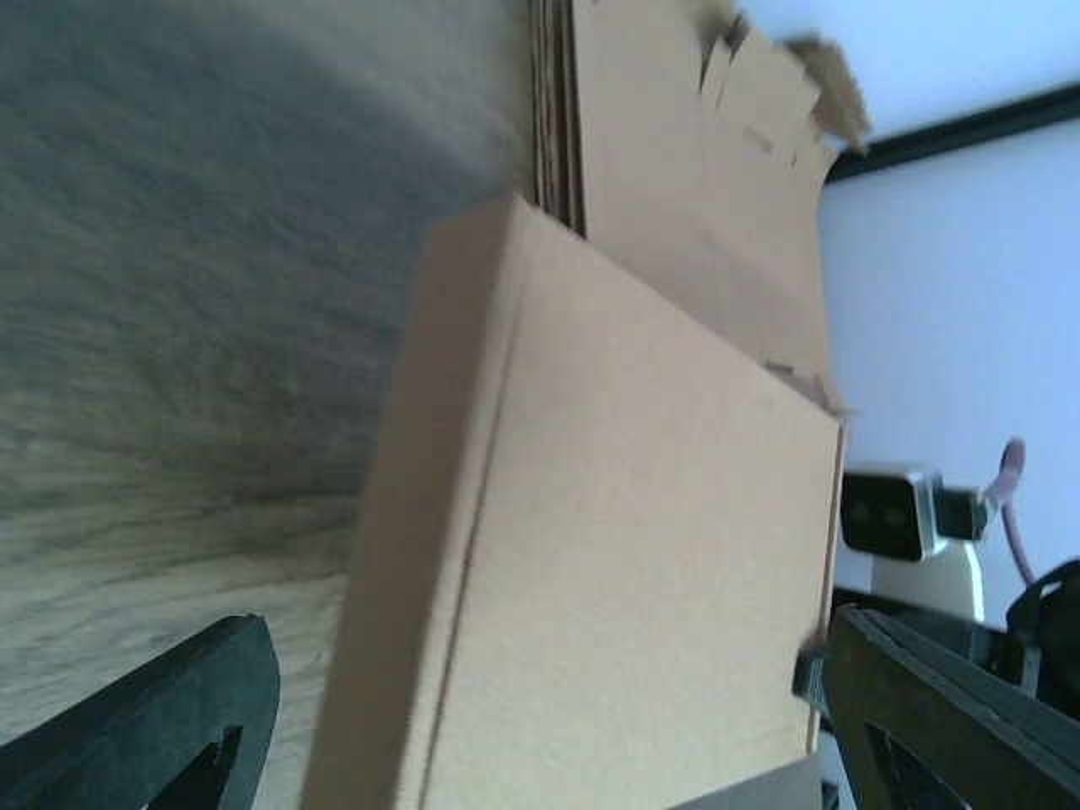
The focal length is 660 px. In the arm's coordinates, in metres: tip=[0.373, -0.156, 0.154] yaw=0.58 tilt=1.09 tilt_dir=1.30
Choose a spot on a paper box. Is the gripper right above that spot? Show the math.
Paper box: pixel (591, 583)
Where the gripper would land: (113, 602)
Gap right in the picture ~ 0.053 m
Gap up in the picture ~ 0.006 m
Picture right, in the arm's axes = (cos(yaw), sin(yaw)) = (cos(0.58), sin(0.58)) = (0.836, 0.548)
Picture up, in the arm's axes = (-sin(yaw), cos(yaw)) = (-0.548, 0.836)
Move = gap right * picture right + gap up * picture up = 0.053 * (0.836, 0.548) + 0.006 * (-0.548, 0.836) = (0.041, 0.034) m
New position = tip + move = (0.373, -0.156) + (0.041, 0.034) = (0.414, -0.122) m
Distance to move = sqrt(0.041**2 + 0.034**2) = 0.053 m
Lined up (within 0.02 m)? 0.053 >= 0.02, so no
